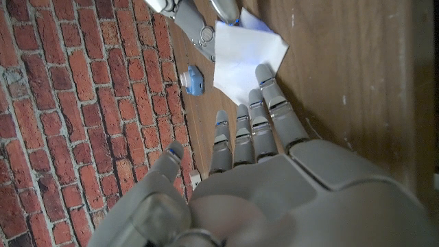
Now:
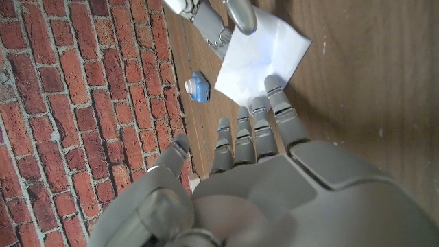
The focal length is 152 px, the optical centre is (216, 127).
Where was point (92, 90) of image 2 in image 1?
[97, 88]
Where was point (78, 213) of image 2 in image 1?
[84, 205]
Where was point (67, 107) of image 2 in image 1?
[75, 104]
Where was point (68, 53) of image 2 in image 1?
[76, 54]
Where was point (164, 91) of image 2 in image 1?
[166, 88]
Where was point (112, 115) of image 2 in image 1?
[116, 112]
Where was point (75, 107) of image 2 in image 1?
[81, 104]
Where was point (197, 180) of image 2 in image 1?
[198, 176]
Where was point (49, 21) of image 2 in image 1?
[59, 24]
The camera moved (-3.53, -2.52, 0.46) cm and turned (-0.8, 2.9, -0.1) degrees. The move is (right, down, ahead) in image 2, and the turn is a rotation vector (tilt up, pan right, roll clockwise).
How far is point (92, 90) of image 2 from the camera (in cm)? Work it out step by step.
In image 1: (97, 88)
Lens distortion: small
With the camera's turn undone = (97, 88) rotated by (0.8, -2.9, 0.1) degrees = (84, 84)
Shift in x = 84 - 92 = -8 px, too small to triangulate
Depth by eye: about 60.4 cm
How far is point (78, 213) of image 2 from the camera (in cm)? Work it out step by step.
In image 1: (84, 205)
Lens distortion: small, but non-square pixels can throw off triangulation
Depth by eye: about 61.9 cm
